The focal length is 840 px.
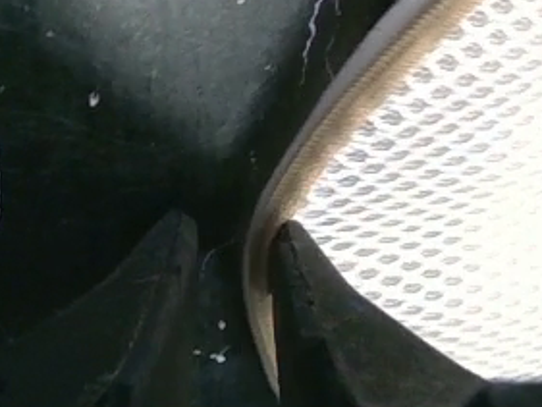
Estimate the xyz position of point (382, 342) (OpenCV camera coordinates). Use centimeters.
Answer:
(1.2, 1.5, 9.2)

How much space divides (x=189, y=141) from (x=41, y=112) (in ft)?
0.09

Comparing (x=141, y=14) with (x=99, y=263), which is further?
(x=99, y=263)

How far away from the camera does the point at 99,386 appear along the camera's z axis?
7.7 cm

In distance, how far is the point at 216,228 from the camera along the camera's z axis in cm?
15.5

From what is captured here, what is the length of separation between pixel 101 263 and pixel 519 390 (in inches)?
4.66

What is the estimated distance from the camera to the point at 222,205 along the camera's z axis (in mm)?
153

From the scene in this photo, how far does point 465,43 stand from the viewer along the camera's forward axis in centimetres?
13.7

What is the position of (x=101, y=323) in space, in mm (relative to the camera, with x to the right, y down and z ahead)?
(-19, 13, 96)

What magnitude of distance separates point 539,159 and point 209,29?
6.8 cm

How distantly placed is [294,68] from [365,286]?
0.04 metres

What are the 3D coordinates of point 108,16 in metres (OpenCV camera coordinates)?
(-0.025, -0.028, 0.124)

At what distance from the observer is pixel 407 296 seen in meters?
0.16

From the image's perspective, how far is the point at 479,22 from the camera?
0.14 m

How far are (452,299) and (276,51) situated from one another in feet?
0.21

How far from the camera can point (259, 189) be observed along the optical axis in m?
0.15

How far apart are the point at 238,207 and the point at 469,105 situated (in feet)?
0.15

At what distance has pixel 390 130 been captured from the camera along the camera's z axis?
14.1 cm

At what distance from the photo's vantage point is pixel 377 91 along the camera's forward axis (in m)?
0.14

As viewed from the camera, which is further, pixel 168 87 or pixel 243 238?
pixel 243 238
